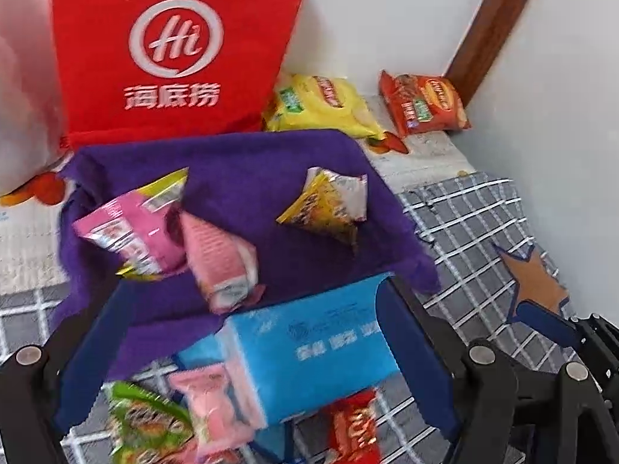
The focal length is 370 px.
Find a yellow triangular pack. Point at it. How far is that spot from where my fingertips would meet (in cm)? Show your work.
Where the fingertips would meet: pixel (254, 278), depth ~ 13.1 cm
Yellow triangular pack: pixel (324, 206), depth ~ 35.3 cm
Ahead = object depth - fingertip depth = 35.3 - 13.1 = 22.2 cm
Right of the fingertips ~ 6.8 cm
Down from the fingertips ~ -1.1 cm
Distance = sqrt(ahead**2 + right**2 + down**2) = sqrt(22.2**2 + 6.8**2 + (-1.1)**2) = 23.2 cm
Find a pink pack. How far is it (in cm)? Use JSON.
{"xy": [211, 411], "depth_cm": 22.0}
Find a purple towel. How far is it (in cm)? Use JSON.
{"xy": [250, 198], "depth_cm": 40.1}
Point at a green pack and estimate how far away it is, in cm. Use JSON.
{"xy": [144, 431], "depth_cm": 19.2}
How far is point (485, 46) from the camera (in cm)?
57.0
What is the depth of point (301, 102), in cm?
47.2
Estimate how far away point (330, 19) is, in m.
0.481
